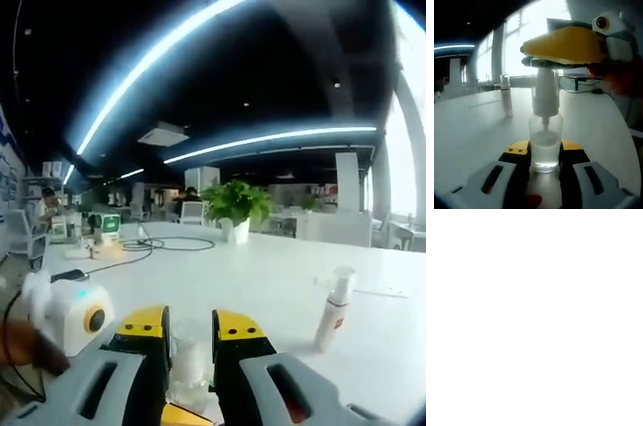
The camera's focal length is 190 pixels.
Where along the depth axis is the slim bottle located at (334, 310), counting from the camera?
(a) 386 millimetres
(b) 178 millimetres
b
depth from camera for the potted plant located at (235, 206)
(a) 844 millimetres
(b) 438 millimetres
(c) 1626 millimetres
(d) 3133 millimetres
a
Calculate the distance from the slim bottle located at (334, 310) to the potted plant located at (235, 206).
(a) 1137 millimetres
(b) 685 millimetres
b
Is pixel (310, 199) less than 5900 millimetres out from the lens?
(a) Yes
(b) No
a
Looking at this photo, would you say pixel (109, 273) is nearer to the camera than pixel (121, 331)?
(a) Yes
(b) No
b
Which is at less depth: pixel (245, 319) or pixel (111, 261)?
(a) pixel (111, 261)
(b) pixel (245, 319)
b
